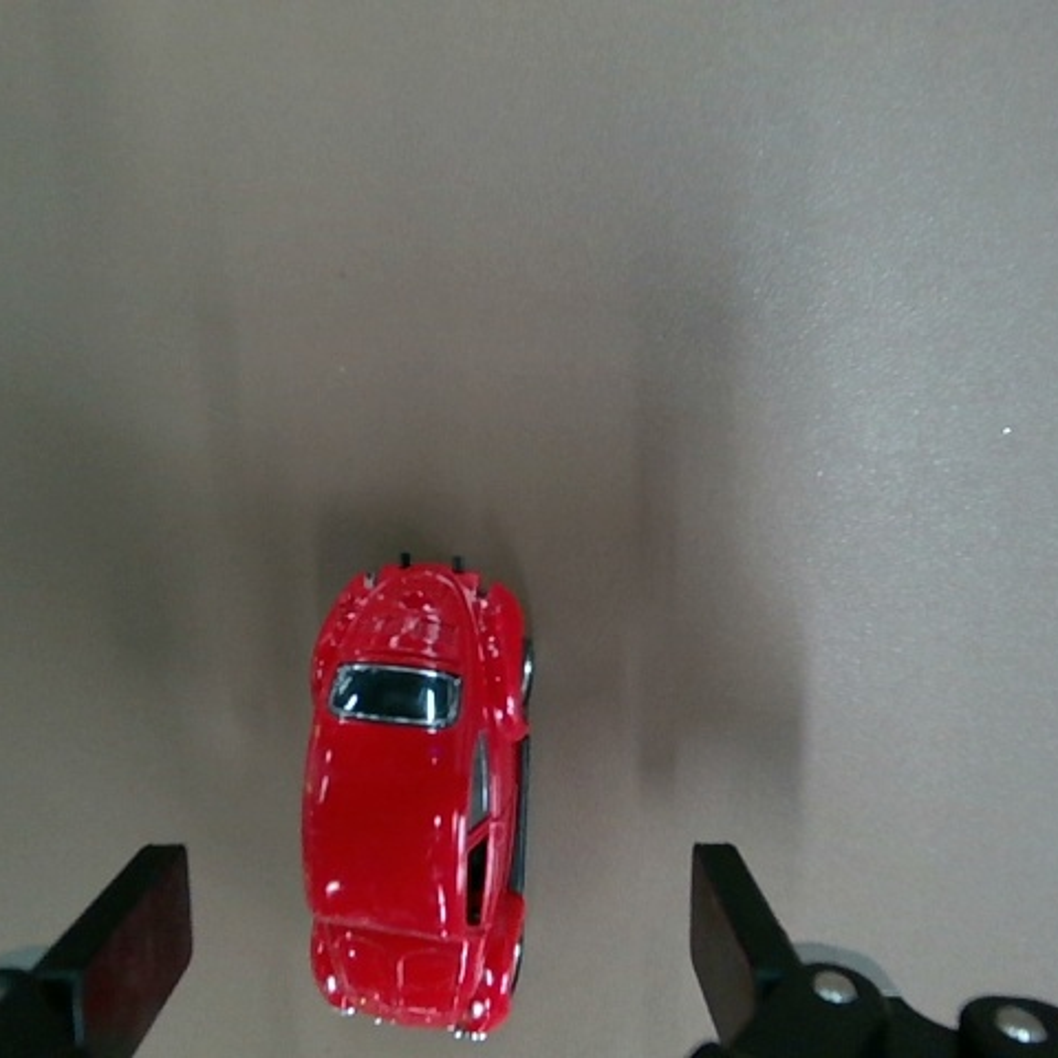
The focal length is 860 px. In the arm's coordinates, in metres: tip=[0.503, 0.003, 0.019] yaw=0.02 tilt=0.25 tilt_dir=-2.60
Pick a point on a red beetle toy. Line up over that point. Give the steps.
Red beetle toy: at (417, 796)
Where the gripper would land: (442, 861)
Offset right in the picture ~ 0.001 m
Offset up in the picture ~ 0.024 m
Picture right, in the arm's axes = (cos(yaw), sin(yaw)) = (cos(0.02), sin(0.02)) = (1.000, 0.020)
Picture up, in the arm's axes = (-sin(yaw), cos(yaw)) = (-0.020, 1.000)
Move = offset right * picture right + offset up * picture up = 0.001 * (1.000, 0.020) + 0.024 * (-0.020, 1.000) = (0.001, 0.024) m
Target = tip + move = (0.503, 0.003) + (0.001, 0.024) = (0.504, 0.027) m
Length of the move = sqrt(0.001**2 + 0.024**2) = 0.024 m
Lined up already (within 0.02 m)? 0.024 >= 0.02, so no
